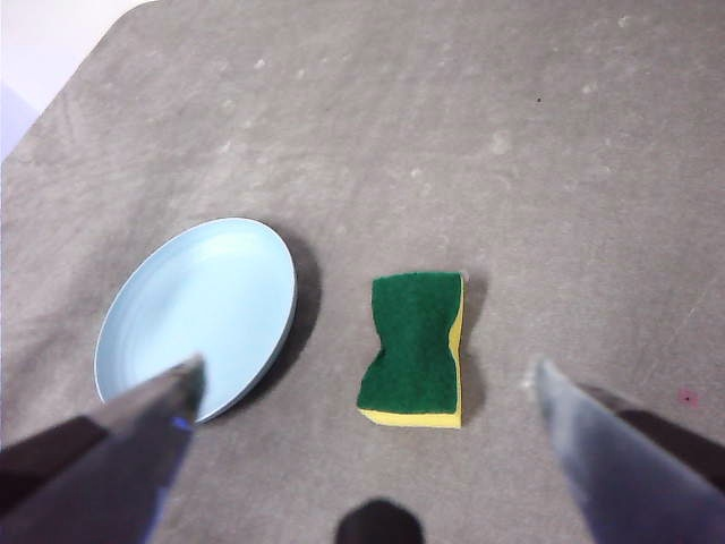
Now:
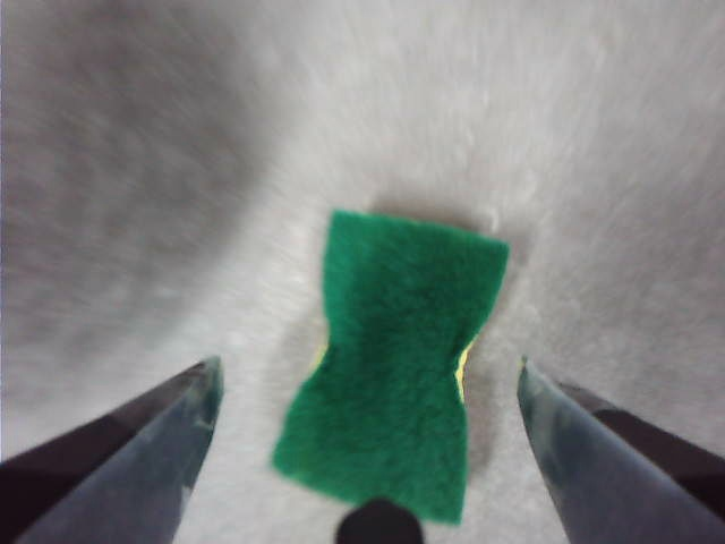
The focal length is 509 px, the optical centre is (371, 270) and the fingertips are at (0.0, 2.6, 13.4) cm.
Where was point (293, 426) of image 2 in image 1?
[366, 384]
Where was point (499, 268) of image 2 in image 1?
[456, 284]
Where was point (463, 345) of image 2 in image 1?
[447, 327]
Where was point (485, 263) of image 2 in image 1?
[449, 283]
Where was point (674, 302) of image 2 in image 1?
[573, 292]
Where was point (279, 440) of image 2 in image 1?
[359, 392]
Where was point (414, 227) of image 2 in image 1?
[410, 275]
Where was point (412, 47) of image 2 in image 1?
[411, 206]
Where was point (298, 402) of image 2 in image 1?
[367, 374]
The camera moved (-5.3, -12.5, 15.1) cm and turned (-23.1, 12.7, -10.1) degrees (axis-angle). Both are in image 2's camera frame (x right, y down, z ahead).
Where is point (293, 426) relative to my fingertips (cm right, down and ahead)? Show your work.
Same point in image 1: (366, 384)
Lens distortion: small
Without the rotation = (366, 384) rotated by (23.1, -12.7, 10.1) degrees = (248, 163)
Shift in y = 163 - 426 = -263 px
Pixels from centre = 163 - 270 = -107 px
Depth = (focal length * move down - pixels from centre * move ahead) / shift = (509 * (-12.5) - (-107) * 15.1) / (-263) = (-6362.5 - (-1615.7)) / (-263) = -4746.8 / (-263) = 18.0 cm
Right of the camera = (x - centre x) * depth / focal length = (293 - 371) * 18.0 / 509 = -2.8 cm
Down from the camera = (y - centre y) * depth / focal length = (426 - 270) * 18.0 / 509 = 5.5 cm
From the fingertips = (right, down, depth) - fingertips = (-2.8, 5.5, 18.0) - (0.0, 2.6, 13.4) = (-2.8, 2.9, 4.6) cm
Between the fingers? no
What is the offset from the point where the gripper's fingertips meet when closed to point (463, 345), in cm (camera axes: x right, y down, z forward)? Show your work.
Same point in image 1: (447, 327)
Lens distortion: small
Without the rotation = (447, 327) rotated by (23.1, -12.7, 10.1) degrees = (341, 121)
Shift in y = 121 - 345 = -224 px
Pixels from centre = 121 - 270 = -149 px
Depth = (focal length * move down - pixels from centre * move ahead) / shift = (509 * (-12.5) - (-149) * 15.1) / (-224) = (-6362.5 - (-2249.9)) / (-224) = -4112.6 / (-224) = 18.4 cm
Right of the camera = (x - centre x) * depth / focal length = (463 - 371) * 18.4 / 509 = 3.3 cm
Down from the camera = (y - centre y) * depth / focal length = (345 - 270) * 18.4 / 509 = 2.7 cm
From the fingertips = (right, down, depth) - fingertips = (3.3, 2.7, 18.4) - (0.0, 2.6, 13.4) = (3.3, 0.1, 5.0) cm
Between the fingers? no
